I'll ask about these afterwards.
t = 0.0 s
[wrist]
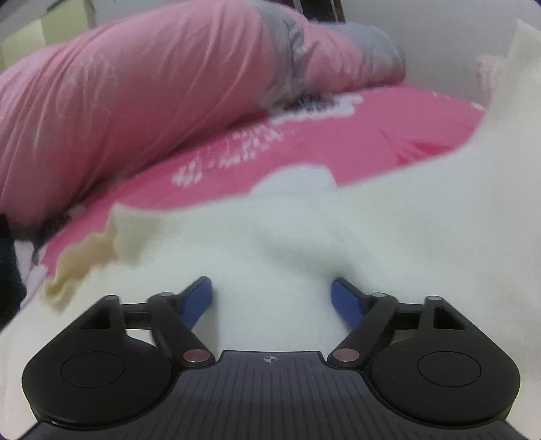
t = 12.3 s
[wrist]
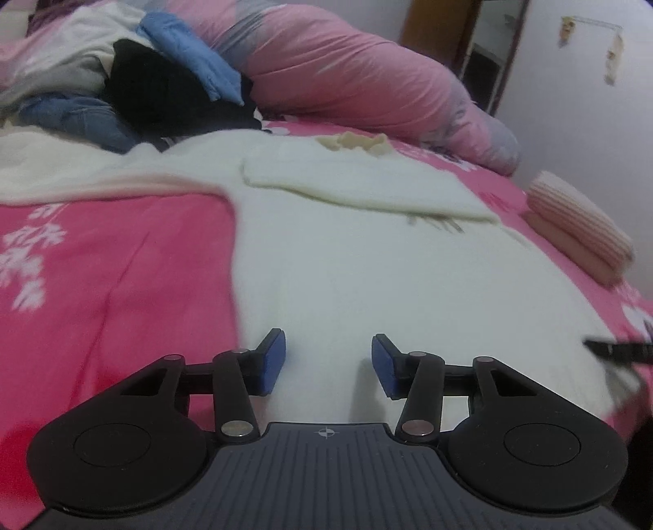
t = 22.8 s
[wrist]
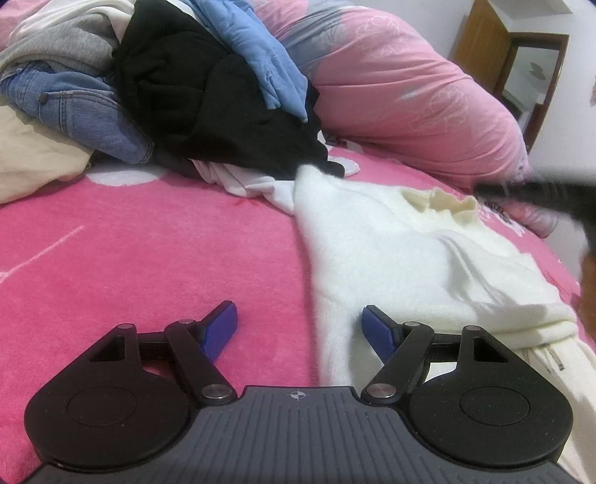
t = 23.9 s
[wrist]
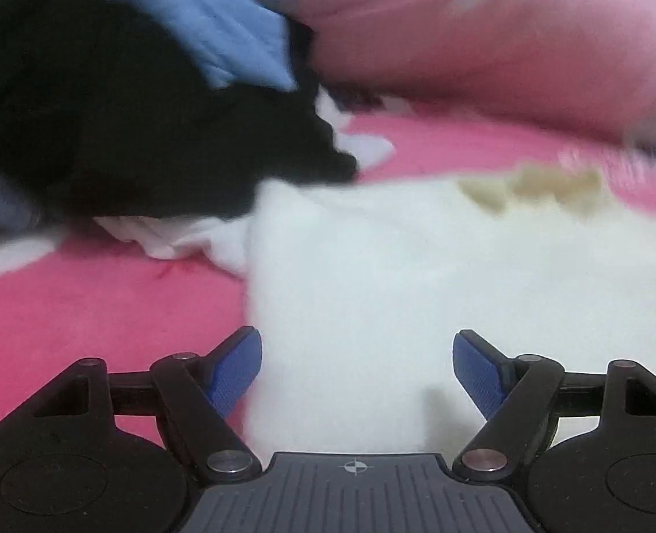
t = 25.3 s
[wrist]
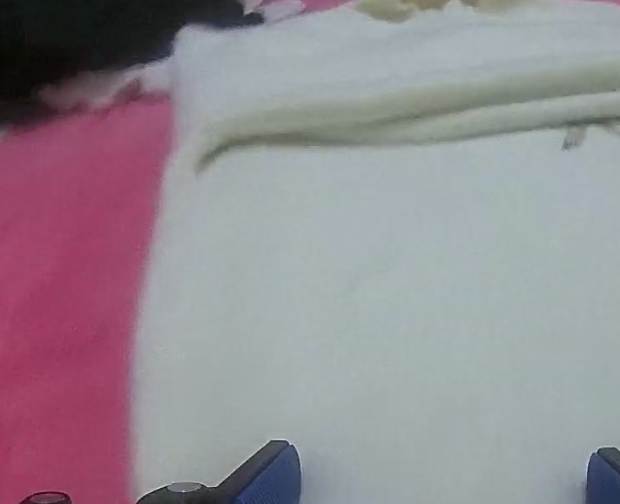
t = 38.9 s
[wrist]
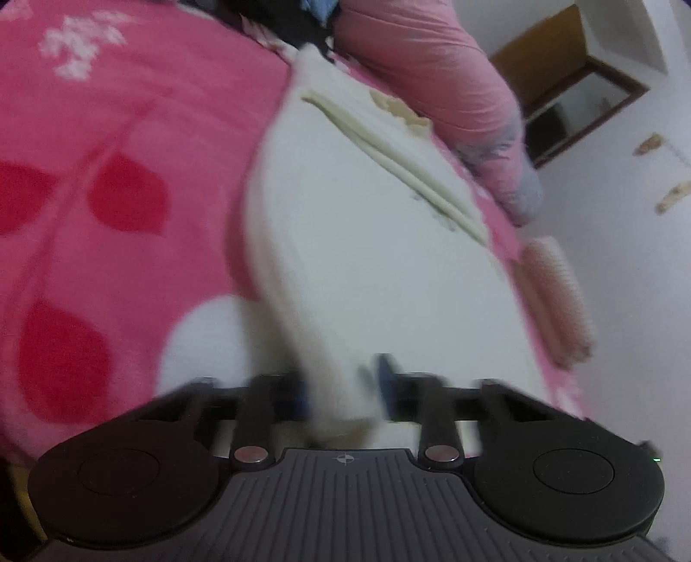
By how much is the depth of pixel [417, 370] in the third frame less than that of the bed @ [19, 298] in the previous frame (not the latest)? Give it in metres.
0.167 metres.
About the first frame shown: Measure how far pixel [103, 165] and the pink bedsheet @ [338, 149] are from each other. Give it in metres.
0.339 metres.
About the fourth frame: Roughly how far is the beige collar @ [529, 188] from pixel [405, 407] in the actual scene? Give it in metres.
0.235 metres.
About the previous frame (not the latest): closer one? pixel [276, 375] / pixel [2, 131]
Pixel [276, 375].
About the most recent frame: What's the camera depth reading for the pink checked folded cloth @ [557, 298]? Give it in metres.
0.568 metres.
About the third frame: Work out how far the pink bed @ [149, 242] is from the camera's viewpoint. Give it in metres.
0.163 metres.
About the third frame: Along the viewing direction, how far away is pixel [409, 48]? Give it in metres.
0.378 metres.
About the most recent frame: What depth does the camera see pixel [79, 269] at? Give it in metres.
0.093 metres.
